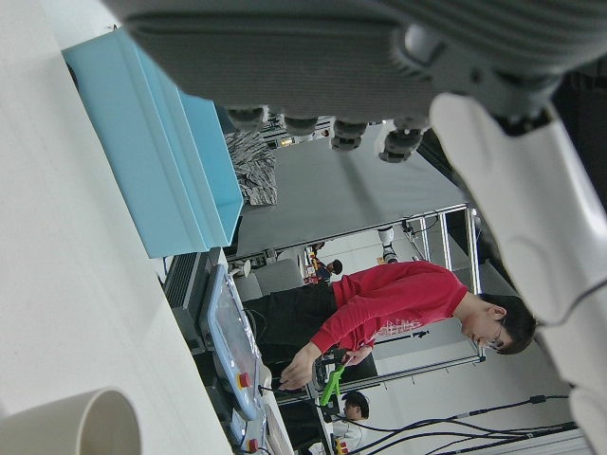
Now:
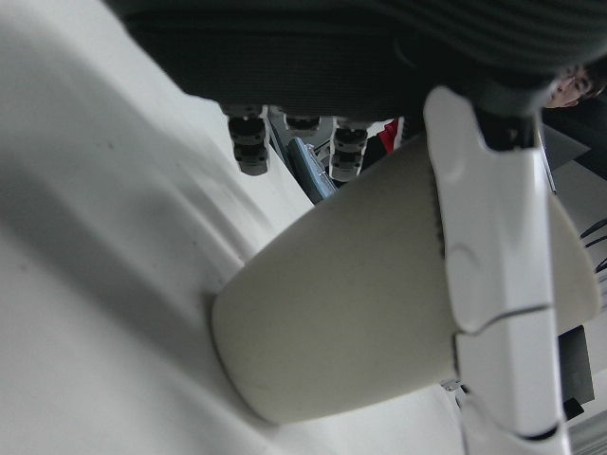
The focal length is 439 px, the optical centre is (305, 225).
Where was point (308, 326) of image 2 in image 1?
out of view
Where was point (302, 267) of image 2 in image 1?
out of view
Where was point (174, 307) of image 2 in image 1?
out of view
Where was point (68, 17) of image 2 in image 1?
out of view
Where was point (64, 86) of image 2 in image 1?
out of view
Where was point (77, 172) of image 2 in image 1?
out of view
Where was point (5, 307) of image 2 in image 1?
out of view
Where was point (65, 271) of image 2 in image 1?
out of view
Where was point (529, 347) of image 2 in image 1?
out of view
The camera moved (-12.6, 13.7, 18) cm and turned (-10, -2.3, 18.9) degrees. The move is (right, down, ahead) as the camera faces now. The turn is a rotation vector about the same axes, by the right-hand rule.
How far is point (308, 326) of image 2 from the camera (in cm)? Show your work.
In image 1: out of view, so can't triangulate
Depth ~ 11.7 cm
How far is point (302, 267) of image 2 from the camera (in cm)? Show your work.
In image 1: out of view, so can't triangulate
Depth ~ 11.8 cm
